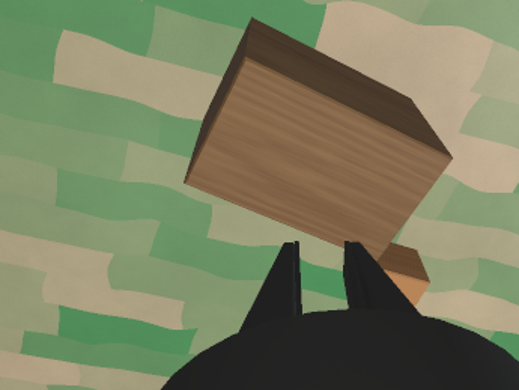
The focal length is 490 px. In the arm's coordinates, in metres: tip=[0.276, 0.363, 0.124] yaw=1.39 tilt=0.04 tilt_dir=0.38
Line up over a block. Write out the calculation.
Block: at (315, 143)
Where the gripper would land: (310, 184)
Gap right in the image ~ 0.001 m
Gap up in the image ~ 0.016 m
Image right, in the arm's axes = (cos(yaw), sin(yaw)) = (cos(1.39), sin(1.39)) = (0.180, 0.984)
Image up, in the arm's axes = (-sin(yaw), cos(yaw)) = (-0.984, 0.180)
Move = gap right * image right + gap up * image up = 0.001 * (0.180, 0.984) + 0.016 * (-0.984, 0.180) = (-0.016, 0.004) m
Target = tip + move = (0.276, 0.363) + (-0.016, 0.004) = (0.260, 0.367) m
Length of the move = sqrt((-0.016)**2 + 0.004**2) = 0.016 m
Lined up already (within 0.02 m)? 0.016 < 0.02, so yes
